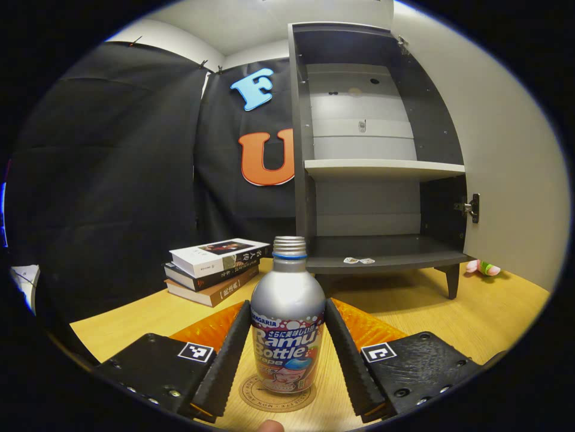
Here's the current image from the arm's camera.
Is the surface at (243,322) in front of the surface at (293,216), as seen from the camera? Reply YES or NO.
YES
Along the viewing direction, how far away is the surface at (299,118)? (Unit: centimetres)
31.3cm
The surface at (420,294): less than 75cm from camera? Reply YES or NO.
YES
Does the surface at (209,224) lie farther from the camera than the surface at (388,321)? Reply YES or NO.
YES
